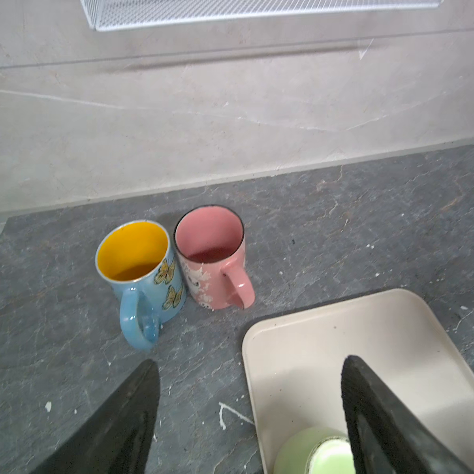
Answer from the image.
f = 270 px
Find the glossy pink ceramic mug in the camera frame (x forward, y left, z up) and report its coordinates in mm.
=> (375, 58, -11)
